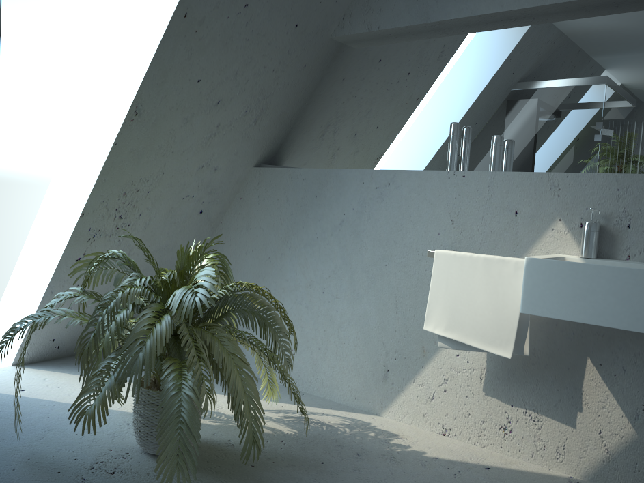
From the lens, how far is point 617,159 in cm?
245

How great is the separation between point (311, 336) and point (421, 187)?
1.03m

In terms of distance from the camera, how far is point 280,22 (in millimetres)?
2918

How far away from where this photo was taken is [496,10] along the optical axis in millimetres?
2639

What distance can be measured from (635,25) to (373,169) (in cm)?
126

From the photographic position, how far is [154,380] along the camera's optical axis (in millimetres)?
2504

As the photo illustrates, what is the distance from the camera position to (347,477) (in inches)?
90.5

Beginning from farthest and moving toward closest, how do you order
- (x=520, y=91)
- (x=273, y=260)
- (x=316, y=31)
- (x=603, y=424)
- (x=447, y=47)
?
(x=273, y=260)
(x=316, y=31)
(x=447, y=47)
(x=520, y=91)
(x=603, y=424)

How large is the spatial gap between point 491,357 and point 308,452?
35.2 inches

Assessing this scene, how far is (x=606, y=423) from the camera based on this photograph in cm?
237

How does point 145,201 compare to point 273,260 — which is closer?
point 145,201

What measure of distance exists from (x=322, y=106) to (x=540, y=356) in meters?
1.76

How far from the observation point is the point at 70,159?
3037mm

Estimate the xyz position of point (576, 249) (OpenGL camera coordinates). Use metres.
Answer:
(1.02, -0.03, -2.44)

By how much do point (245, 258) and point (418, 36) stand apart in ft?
5.15

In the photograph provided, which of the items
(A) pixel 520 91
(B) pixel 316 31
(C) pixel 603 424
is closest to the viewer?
(C) pixel 603 424

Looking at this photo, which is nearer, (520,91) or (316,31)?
(520,91)

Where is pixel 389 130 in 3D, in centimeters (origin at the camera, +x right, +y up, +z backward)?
(35, 57, -312)

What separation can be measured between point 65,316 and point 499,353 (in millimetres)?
1659

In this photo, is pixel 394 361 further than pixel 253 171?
No

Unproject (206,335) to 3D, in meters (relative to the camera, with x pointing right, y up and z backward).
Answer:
(-0.42, -0.35, -2.22)

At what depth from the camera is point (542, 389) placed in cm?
252

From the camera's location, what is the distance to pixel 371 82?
318 cm
